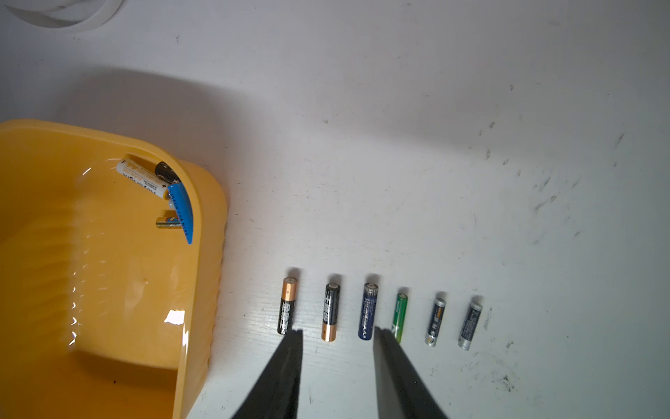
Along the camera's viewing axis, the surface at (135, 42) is 8 in out.
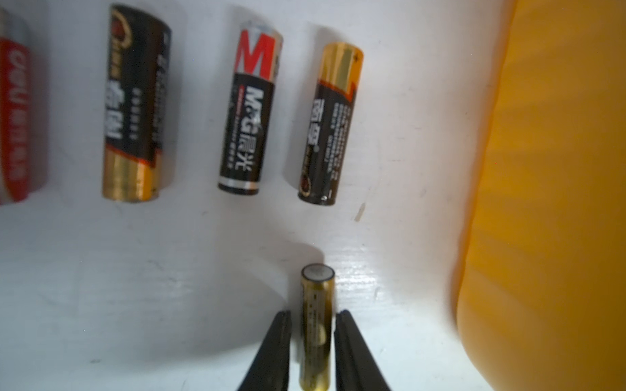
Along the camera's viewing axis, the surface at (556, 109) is 3 in out.
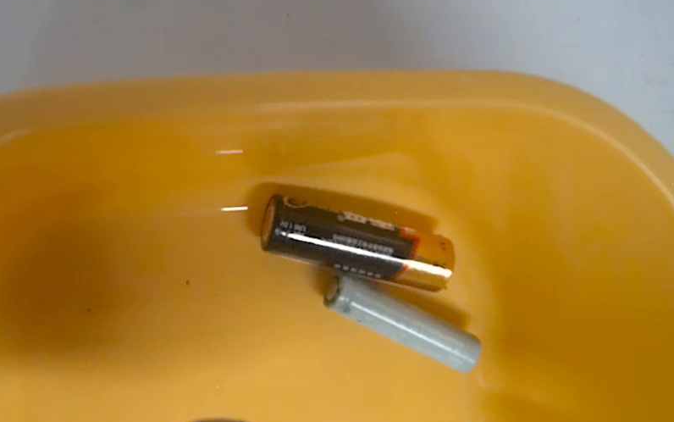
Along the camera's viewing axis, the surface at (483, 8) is 7 in out.
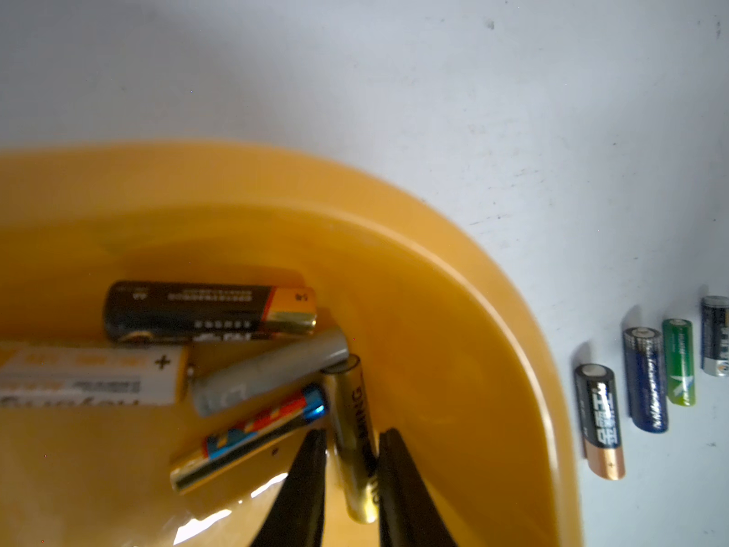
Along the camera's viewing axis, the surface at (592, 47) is 5 in out.
